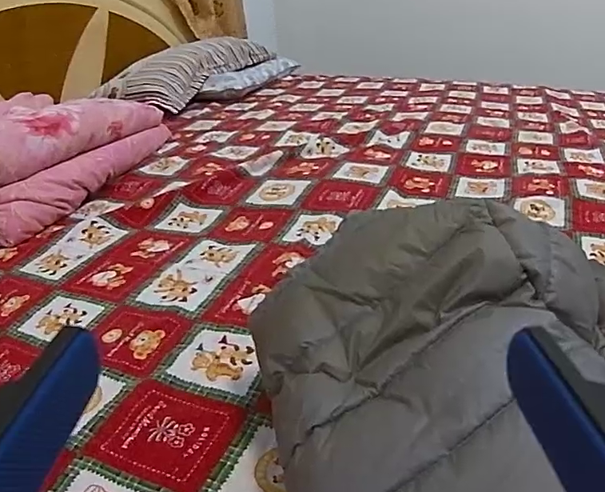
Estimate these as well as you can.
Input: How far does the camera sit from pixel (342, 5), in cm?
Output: ~228.8 centimeters.
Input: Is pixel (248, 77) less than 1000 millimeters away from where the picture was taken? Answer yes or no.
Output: No.
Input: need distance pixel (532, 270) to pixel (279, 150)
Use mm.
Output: ~686 millimeters.
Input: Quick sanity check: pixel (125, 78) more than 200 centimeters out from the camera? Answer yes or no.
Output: No.
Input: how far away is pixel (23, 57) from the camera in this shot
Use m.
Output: ~1.098 meters.
